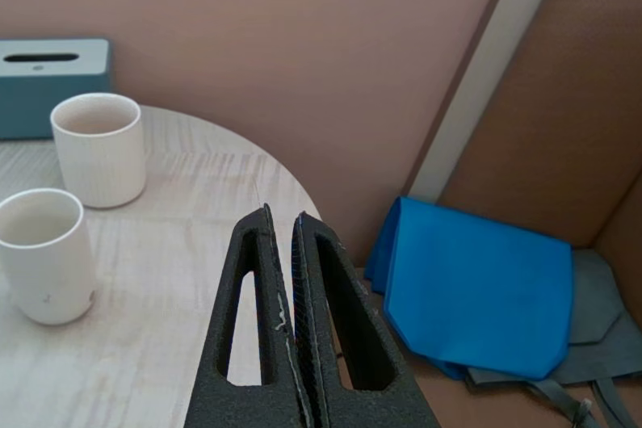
Q: how long is the white mug at x=35, y=222 actually, not in the image
No need to be exact.
A: 11 centimeters
Q: Test: the white mug at x=35, y=222 width greater than 5 centimeters? Reply YES or NO.
A: YES
